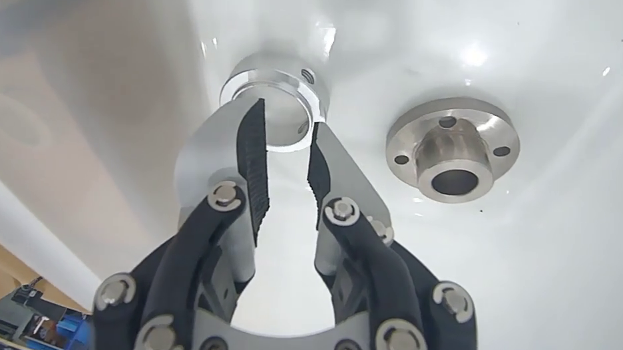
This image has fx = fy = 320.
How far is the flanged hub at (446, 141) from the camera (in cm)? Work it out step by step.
Real size ≈ 4.6 cm
Edge pixels: (410, 108), (493, 184)
Size in pixels = √((493 − 410)² + (184 − 108)²) = 113 px
Distance from the camera = focal length × real size ÷ size in pixels = 320 × 4.6 ÷ 113 = 13.0 cm
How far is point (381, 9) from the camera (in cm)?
11.6
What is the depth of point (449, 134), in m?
0.132
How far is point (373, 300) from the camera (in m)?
0.067
